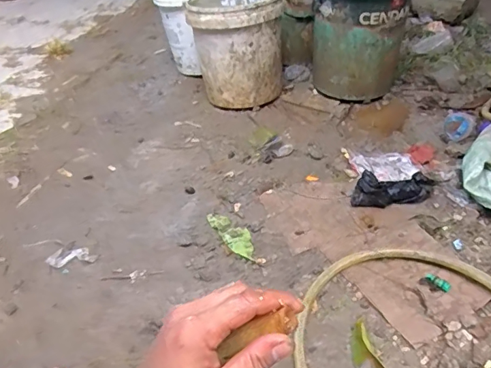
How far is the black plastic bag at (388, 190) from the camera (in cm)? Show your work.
Opposite edges: (354, 188), (432, 189)
True span ≈ 18.6 cm
Span in the image = √((432 - 354)² + (189 - 188)²) = 78 px
Focal length ≈ 460 px
Distance = focal length · true span / span in the image = 460 · 18.6 / 78 = 109.7 cm
